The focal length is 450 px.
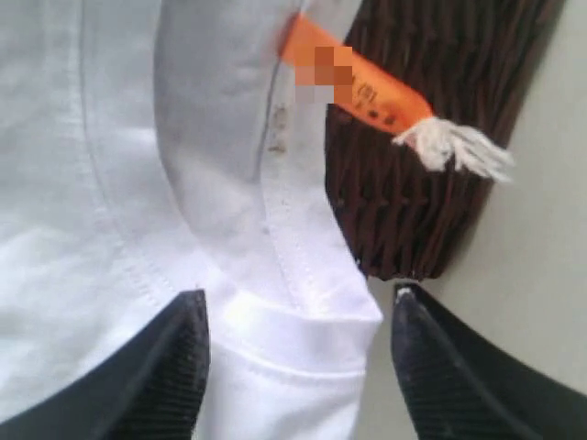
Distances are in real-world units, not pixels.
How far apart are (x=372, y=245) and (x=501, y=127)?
9.9 centimetres

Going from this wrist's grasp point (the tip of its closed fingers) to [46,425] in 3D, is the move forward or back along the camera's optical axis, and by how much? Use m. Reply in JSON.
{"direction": "back", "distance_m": 0.057}

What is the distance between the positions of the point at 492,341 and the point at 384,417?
11.9 centimetres

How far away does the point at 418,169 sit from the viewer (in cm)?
24.2

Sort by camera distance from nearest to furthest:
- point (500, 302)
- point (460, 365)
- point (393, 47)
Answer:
point (460, 365) < point (393, 47) < point (500, 302)

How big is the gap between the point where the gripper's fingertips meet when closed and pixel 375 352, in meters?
0.259

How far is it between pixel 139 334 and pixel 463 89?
202 mm

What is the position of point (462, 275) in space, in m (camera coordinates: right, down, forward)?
(0.108, 0.048, 0.287)

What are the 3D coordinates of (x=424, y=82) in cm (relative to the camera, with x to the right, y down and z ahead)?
(6.3, -5.6, 21.8)

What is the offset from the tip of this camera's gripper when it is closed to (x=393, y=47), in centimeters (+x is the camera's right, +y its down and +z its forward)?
(4.3, -9.9, 8.1)

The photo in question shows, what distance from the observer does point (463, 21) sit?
21.4cm

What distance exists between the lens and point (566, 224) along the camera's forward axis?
0.235 m

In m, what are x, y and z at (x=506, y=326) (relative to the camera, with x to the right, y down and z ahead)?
(0.123, 0.073, 0.261)

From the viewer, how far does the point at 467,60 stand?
226 millimetres

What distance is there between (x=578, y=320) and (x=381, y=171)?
0.123m

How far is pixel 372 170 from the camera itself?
0.226 m

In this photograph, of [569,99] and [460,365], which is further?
[569,99]

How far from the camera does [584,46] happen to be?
0.758 feet

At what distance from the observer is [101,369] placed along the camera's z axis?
0.263 ft

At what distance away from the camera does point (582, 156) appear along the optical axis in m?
0.229

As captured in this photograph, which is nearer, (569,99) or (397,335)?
(397,335)

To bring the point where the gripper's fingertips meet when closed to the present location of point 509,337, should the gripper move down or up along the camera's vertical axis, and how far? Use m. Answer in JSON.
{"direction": "down", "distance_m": 0.047}

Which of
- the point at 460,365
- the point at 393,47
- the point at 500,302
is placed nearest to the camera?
the point at 460,365

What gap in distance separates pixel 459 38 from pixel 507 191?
0.097 m

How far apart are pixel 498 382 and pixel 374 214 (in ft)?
0.567

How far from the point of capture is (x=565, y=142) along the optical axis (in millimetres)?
237
